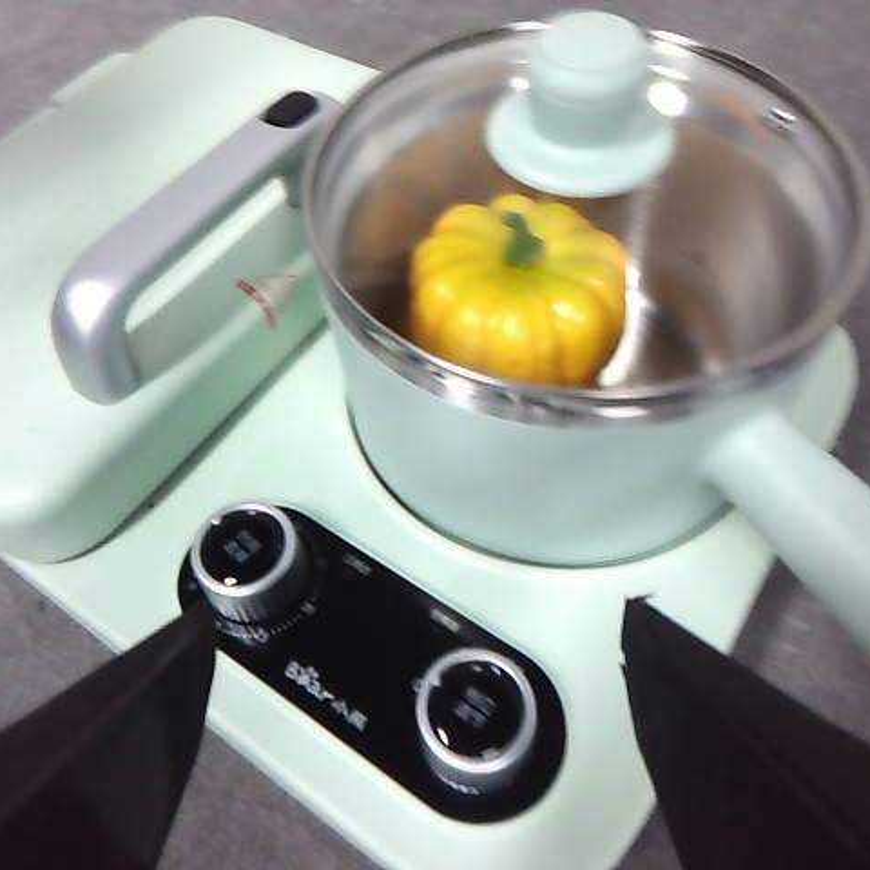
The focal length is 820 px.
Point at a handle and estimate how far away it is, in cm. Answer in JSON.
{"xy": [100, 289], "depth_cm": 25.4}
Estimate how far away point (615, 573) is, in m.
0.264
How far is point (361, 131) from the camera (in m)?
0.270
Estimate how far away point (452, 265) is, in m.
0.278
